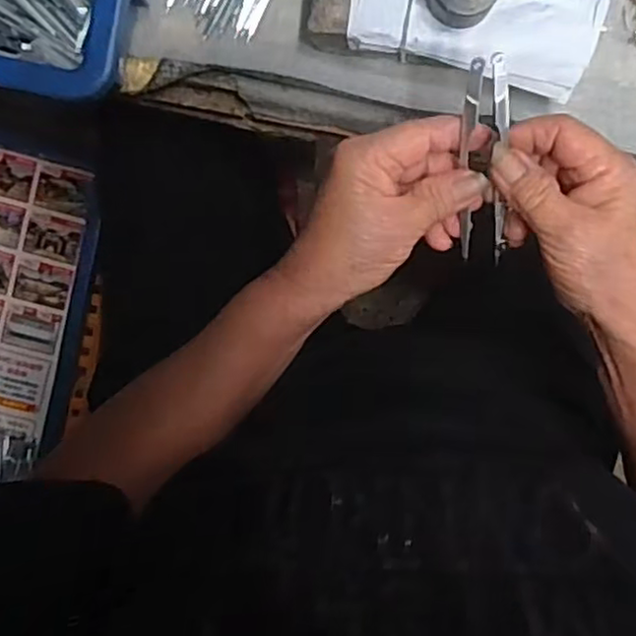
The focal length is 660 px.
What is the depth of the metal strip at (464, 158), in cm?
33.2
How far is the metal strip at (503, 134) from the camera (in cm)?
33.0
